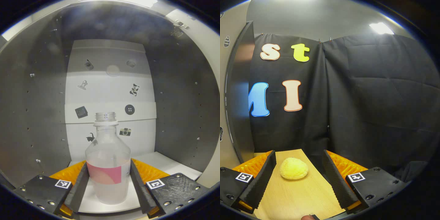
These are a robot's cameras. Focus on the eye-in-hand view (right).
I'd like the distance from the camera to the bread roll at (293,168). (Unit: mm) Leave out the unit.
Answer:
387
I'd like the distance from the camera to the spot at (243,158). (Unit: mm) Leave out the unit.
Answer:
189
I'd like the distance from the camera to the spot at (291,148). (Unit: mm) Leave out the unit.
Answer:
744
